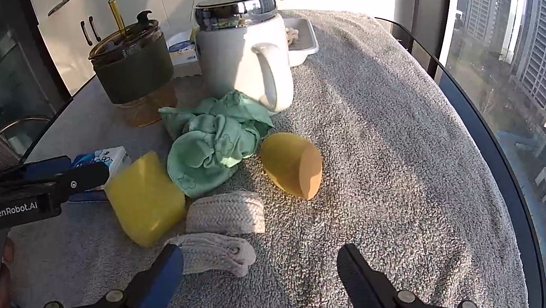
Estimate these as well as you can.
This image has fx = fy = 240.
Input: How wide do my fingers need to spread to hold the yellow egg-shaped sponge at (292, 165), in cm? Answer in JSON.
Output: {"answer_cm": 5}
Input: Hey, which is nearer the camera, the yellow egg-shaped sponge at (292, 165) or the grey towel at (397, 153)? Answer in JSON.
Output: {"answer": "yellow egg-shaped sponge"}
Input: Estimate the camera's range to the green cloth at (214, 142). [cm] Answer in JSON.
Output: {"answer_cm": 16}
